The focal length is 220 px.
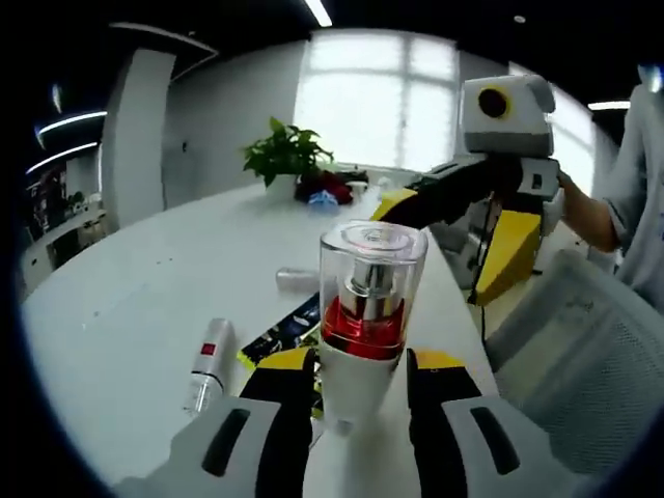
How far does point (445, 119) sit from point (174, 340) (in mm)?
2491

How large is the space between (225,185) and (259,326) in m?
2.529

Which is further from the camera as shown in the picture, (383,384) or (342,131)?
(342,131)

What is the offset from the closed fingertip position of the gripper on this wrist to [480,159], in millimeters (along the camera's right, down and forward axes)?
(103, -126, 14)

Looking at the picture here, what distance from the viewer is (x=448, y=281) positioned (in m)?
0.391

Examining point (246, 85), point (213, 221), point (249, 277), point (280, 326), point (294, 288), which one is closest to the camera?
point (280, 326)

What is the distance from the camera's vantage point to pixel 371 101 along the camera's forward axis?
1.792 m

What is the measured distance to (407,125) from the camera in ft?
6.127

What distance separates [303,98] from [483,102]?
7.686ft

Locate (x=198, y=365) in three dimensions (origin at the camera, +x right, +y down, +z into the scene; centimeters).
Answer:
(-14.4, 10.3, 14.8)

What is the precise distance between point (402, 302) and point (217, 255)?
1.466 feet

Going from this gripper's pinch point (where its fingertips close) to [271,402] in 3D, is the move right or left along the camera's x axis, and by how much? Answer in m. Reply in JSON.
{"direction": "left", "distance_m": 0.026}

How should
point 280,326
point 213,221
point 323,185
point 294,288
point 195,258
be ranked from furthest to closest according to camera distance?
point 323,185, point 213,221, point 195,258, point 294,288, point 280,326

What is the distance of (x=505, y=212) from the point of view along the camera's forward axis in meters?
0.085

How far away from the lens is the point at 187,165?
2.050 meters

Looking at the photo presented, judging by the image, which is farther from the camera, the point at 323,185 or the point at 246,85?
the point at 246,85

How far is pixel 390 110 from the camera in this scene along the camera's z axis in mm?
1819

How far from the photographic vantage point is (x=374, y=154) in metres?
2.014

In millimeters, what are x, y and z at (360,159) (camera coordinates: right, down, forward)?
(78, -960, 2043)

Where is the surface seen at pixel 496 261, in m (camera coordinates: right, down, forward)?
(0.058, 0.003, 0.075)

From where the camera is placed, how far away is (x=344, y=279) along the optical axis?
80 millimetres

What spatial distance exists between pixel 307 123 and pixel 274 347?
2250 millimetres

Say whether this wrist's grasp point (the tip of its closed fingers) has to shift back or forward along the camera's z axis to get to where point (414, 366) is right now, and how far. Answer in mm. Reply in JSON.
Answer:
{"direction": "back", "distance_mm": 39}

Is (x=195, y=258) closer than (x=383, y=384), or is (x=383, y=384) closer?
(x=383, y=384)

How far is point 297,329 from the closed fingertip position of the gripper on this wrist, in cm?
14.5

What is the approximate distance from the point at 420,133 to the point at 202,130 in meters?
2.533

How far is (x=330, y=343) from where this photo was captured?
0.299ft
